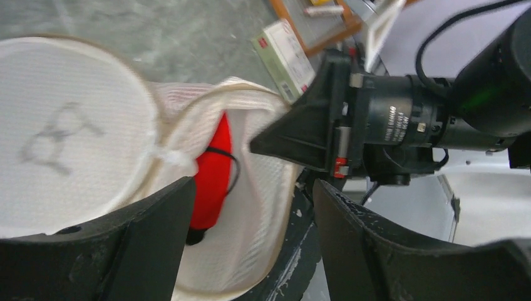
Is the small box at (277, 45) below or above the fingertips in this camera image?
above
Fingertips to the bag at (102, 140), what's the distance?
13.2 cm
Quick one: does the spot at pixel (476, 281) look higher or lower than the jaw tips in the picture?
lower
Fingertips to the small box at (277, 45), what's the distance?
27.0 cm
